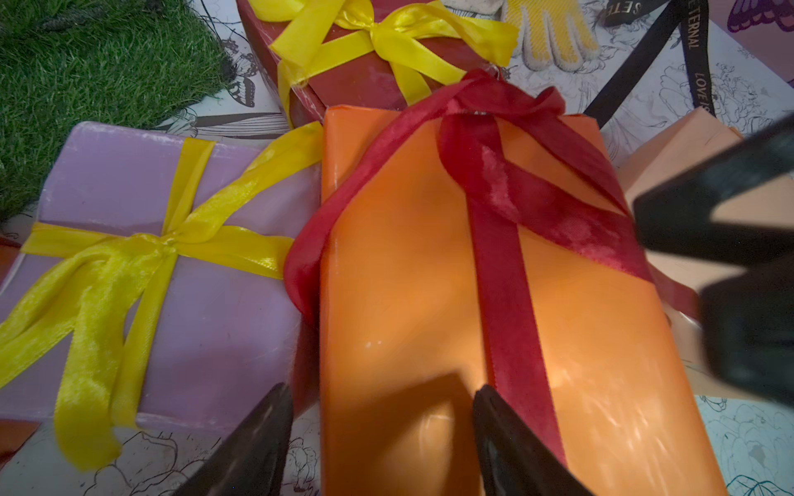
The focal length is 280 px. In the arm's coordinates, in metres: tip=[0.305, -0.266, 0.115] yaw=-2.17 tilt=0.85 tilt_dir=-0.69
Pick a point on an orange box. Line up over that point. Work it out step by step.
Orange box: at (403, 373)
Spot straight below the gripper: (384, 399)
Error right in the image ≈ 0.005 m
Error up in the image ≈ 0.008 m
Image right, in the arm's axes = (cos(yaw), sin(yaw)) = (cos(-2.17), sin(-2.17)) = (-0.564, -0.826)
Image up, in the arm's axes = (-sin(yaw), cos(yaw)) = (0.826, -0.564)
Move = error right × image right + error up × image up = 0.005 × (-0.564, -0.826) + 0.008 × (0.826, -0.564) = (0.004, -0.009) m
Goal = tip + move = (0.305, -0.266) + (0.004, -0.009) = (0.309, -0.275) m
Length of the move = √(0.004² + (-0.009)²) = 0.010 m
Already lined up (within 0.02 m)? 0.010 < 0.02, so yes
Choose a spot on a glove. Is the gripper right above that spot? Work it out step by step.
Glove: at (558, 35)
Spot straight below the gripper: (384, 399)
Error right in the image ≈ 0.213 m
Error up in the image ≈ 0.340 m
Image right, in the arm's axes = (cos(yaw), sin(yaw)) = (cos(-2.17), sin(-2.17)) = (-0.564, -0.826)
Image up, in the arm's axes = (-sin(yaw), cos(yaw)) = (0.826, -0.564)
Move = error right × image right + error up × image up = 0.213 × (-0.564, -0.826) + 0.340 × (0.826, -0.564) = (0.161, -0.368) m
Goal = tip + move = (0.305, -0.266) + (0.161, -0.368) = (0.466, -0.634) m
Length of the move = √(0.161² + (-0.368)²) = 0.402 m
Lined up (within 0.02 m)? 0.402 ≥ 0.02, so no
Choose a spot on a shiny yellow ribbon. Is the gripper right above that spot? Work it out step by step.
Shiny yellow ribbon: at (81, 298)
Spot straight below the gripper: (384, 399)
Error right in the image ≈ -0.119 m
Error up in the image ≈ 0.033 m
Image right, in the arm's axes = (cos(yaw), sin(yaw)) = (cos(-2.17), sin(-2.17)) = (-0.564, -0.826)
Image up, in the arm's axes = (-sin(yaw), cos(yaw)) = (0.826, -0.564)
Move = error right × image right + error up × image up = -0.119 × (-0.564, -0.826) + 0.033 × (0.826, -0.564) = (0.094, 0.080) m
Goal = tip + move = (0.305, -0.266) + (0.094, 0.080) = (0.399, -0.186) m
Length of the move = √(0.094² + 0.080²) = 0.123 m
Lined up (within 0.02 m)? 0.123 ≥ 0.02, so no
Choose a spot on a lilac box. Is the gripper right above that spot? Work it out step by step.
Lilac box: at (230, 317)
Spot straight below the gripper: (384, 399)
Error right in the image ≈ -0.065 m
Error up in the image ≈ 0.028 m
Image right, in the arm's axes = (cos(yaw), sin(yaw)) = (cos(-2.17), sin(-2.17)) = (-0.564, -0.826)
Image up, in the arm's axes = (-sin(yaw), cos(yaw)) = (0.826, -0.564)
Move = error right × image right + error up × image up = -0.065 × (-0.564, -0.826) + 0.028 × (0.826, -0.564) = (0.060, 0.038) m
Goal = tip + move = (0.305, -0.266) + (0.060, 0.038) = (0.365, -0.228) m
Length of the move = √(0.060² + 0.038²) = 0.071 m
Lined up (within 0.02 m)? 0.071 ≥ 0.02, so no
